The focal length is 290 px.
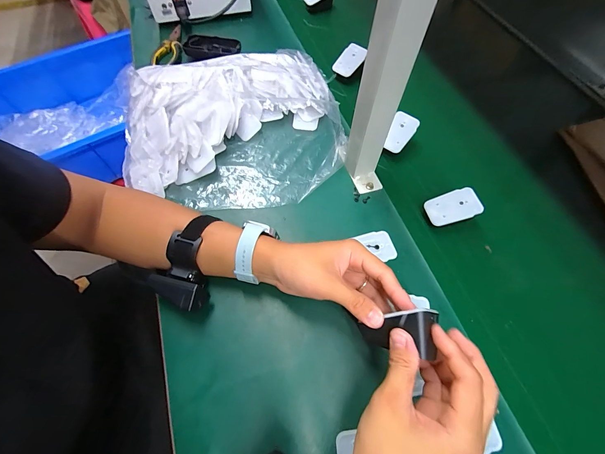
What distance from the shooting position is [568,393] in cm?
31.4

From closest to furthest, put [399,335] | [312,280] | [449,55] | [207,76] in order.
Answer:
[399,335], [312,280], [207,76], [449,55]

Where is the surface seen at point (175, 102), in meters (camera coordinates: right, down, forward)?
(-0.201, -0.197, 0.460)

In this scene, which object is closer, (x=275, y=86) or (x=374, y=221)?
(x=374, y=221)

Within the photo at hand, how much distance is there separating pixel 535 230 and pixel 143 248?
0.53m

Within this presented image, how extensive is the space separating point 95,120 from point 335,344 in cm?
95.2

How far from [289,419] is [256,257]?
17.0 cm

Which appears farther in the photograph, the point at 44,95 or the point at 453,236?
the point at 44,95

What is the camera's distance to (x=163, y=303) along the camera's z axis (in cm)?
35.4

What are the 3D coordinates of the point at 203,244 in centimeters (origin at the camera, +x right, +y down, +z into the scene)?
(-11.2, 2.0, 32.4)

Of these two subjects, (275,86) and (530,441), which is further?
(275,86)

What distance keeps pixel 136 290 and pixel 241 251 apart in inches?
12.33

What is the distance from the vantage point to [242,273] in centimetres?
31.8

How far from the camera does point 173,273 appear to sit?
330 mm

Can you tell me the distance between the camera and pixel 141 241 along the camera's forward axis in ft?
1.11

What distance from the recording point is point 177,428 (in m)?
0.29

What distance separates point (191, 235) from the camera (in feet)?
1.07

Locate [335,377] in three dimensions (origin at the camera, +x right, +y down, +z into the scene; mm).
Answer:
(36, 166, 315)

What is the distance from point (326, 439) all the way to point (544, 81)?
793 mm

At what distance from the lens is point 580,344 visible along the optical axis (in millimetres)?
336

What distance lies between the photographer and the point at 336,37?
762 millimetres

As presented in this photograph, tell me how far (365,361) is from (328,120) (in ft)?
1.28

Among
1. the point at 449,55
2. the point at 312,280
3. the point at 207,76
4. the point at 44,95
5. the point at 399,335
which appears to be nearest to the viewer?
the point at 399,335
